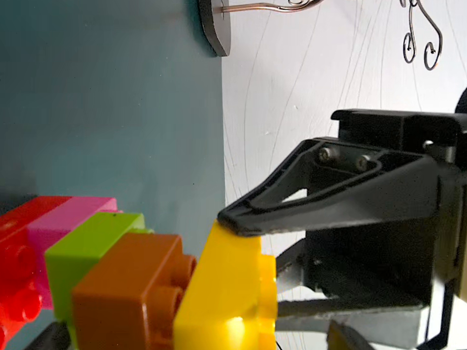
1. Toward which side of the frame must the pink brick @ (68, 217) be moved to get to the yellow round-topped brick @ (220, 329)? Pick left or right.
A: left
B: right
B
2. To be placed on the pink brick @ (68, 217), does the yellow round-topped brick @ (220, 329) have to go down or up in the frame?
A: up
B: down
A
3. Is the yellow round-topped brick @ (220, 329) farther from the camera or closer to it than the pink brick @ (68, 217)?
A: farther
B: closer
B
